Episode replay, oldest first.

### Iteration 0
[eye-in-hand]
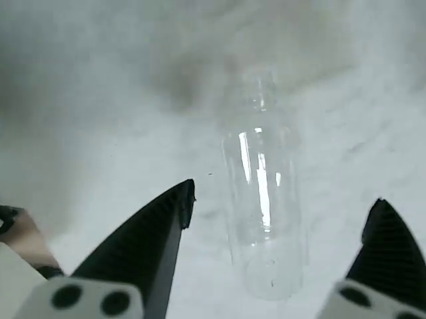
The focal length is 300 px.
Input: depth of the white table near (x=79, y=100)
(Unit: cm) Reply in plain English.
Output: Estimated at 14.7 centimeters.

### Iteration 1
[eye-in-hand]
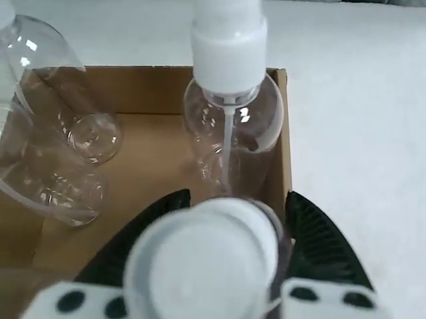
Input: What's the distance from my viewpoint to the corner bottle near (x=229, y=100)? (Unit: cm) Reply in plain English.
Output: The corner bottle near (x=229, y=100) sits about 9.6 centimeters away.
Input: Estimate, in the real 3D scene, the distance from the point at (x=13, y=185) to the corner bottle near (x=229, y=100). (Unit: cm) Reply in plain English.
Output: I get 13.4 centimeters.
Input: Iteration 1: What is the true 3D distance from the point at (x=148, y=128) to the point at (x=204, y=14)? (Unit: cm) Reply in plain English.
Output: It comes to 14.7 centimeters.
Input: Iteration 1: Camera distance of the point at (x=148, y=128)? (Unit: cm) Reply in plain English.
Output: Roughly 21.4 centimeters from the viewpoint.
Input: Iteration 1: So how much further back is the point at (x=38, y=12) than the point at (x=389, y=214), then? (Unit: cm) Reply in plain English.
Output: The gap is 6.3 centimeters.
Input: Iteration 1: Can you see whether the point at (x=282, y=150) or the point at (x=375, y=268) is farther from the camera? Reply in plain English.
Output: The point at (x=375, y=268) sits farther back.
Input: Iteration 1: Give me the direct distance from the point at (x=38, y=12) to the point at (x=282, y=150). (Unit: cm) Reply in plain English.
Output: It comes to 24.6 centimeters.
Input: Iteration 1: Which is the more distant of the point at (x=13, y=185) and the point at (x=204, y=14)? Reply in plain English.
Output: The point at (x=13, y=185) is the more distant one.
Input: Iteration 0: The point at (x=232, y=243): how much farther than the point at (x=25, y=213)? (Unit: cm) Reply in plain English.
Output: About 2.8 centimeters.
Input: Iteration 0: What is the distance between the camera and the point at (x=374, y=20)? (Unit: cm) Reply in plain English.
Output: Roughly 15.9 centimeters from the viewpoint.
